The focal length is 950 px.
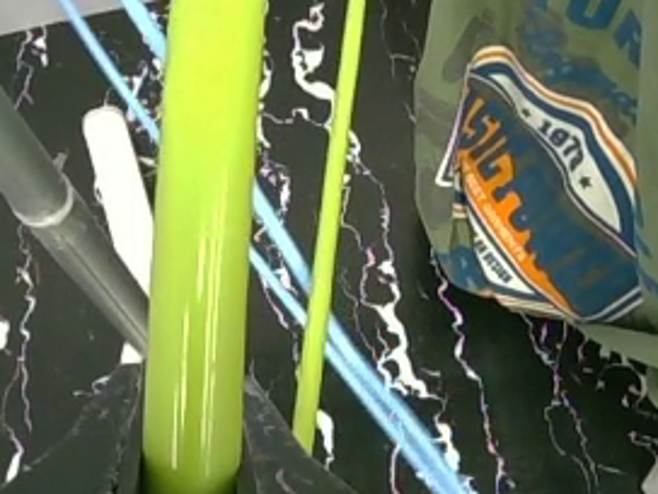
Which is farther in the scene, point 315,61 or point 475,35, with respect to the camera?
point 315,61

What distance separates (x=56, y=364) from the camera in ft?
1.963

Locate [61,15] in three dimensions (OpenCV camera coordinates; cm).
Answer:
(-20.2, -17.5, 69.8)

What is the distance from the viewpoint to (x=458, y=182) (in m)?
0.544

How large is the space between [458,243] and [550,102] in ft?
0.311

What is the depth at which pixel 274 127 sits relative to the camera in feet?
2.140

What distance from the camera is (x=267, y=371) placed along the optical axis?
1.924ft

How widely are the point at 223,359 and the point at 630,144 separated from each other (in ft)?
1.294

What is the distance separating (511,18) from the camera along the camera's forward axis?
47.5cm

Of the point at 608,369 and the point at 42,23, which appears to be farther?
the point at 42,23

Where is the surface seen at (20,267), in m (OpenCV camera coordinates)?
(-0.211, 0.014, 0.627)

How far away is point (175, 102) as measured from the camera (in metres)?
0.108

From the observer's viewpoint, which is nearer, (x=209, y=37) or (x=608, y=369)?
(x=209, y=37)

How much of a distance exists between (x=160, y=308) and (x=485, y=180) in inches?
17.34

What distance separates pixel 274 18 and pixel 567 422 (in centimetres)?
34.3

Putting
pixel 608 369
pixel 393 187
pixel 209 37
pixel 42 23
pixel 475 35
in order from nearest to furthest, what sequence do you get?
pixel 209 37 → pixel 475 35 → pixel 608 369 → pixel 393 187 → pixel 42 23

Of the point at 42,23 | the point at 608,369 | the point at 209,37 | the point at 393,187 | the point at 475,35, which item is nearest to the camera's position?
the point at 209,37

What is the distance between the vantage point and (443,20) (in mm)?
477

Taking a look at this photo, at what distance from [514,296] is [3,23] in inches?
16.88

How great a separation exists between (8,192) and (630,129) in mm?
288

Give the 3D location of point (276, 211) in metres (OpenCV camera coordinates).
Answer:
(-0.036, -0.023, 0.628)

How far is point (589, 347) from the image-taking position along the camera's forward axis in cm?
57.9

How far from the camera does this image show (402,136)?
642 millimetres
